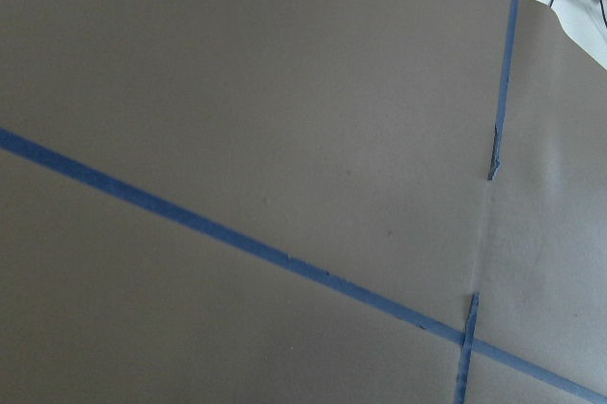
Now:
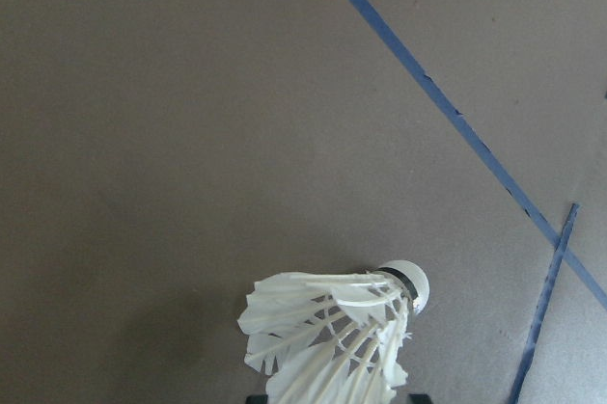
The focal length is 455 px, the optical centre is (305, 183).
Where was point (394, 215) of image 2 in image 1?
[283, 397]
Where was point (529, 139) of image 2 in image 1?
[411, 259]
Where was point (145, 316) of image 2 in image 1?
out of view
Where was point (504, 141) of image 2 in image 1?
[384, 274]
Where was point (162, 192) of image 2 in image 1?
out of view
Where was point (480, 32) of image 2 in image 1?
[337, 189]
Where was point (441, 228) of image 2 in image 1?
[335, 386]
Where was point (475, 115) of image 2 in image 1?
[348, 266]
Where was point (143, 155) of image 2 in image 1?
out of view
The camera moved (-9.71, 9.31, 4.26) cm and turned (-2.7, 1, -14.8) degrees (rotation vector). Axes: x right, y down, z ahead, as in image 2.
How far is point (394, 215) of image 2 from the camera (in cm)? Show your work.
Match in image 1: (283, 397)
Lens distortion: small
With the camera's turn undone = (283, 397) rotated by (2.7, -1, 14.8) degrees = (225, 359)
Shift in x = 225 - 394 = -169 px
Pixels from centre = 225 - 305 = -80 px
Depth = (focal length * move right - pixels from centre * move ahead) / shift = (455 * (-9.71) - (-80) * 4.26) / (-169) = (-4418.05 - (-340.8)) / (-169) = -4077.25 / (-169) = 24.1 cm
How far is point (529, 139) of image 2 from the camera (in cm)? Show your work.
Match in image 1: (411, 259)
Lens distortion: small
With the camera's turn undone = (411, 259) rotated by (2.7, -1, 14.8) degrees = (382, 260)
Shift in x = 382 - 529 = -147 px
Pixels from centre = 382 - 305 = 77 px
Depth = (focal length * move right - pixels from centre * move ahead) / shift = (455 * (-9.71) - 77 * 4.26) / (-147) = (-4418.05 - 328.02) / (-147) = -4746.07 / (-147) = 32.3 cm
